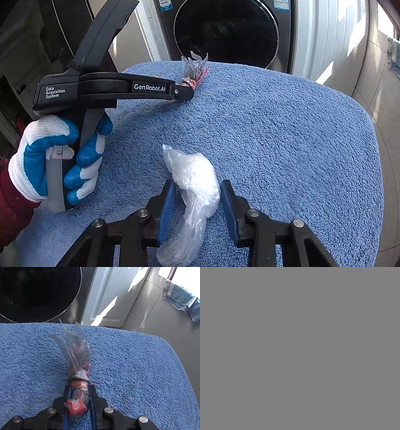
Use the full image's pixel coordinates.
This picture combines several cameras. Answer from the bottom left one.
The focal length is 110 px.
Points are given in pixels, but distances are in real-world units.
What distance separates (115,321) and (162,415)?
871 millimetres

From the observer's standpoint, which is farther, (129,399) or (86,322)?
(86,322)

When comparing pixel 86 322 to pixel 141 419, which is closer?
pixel 141 419

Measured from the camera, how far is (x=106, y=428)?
2.50 inches

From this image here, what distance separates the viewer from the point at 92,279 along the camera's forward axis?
56.7 cm

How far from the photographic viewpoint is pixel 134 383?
16.9 centimetres

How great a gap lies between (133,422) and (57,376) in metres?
0.105

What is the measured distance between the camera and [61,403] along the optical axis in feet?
0.269

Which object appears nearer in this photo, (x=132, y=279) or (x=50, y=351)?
(x=50, y=351)

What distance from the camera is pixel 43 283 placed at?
429mm

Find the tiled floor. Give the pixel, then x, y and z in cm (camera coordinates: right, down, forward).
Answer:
(175, 344), at (48.2, -3.4, 61.1)

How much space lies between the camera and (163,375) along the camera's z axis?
8.27 inches

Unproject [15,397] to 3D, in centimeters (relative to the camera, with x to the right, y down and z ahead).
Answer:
(-9.4, 5.5, 9.5)

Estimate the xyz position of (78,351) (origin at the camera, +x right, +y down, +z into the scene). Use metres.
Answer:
(-0.024, 0.004, 0.131)

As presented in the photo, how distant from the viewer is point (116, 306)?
82.1 cm

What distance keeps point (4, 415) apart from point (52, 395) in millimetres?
64

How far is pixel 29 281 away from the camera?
0.385 m

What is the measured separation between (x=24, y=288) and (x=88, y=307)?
1.398 ft
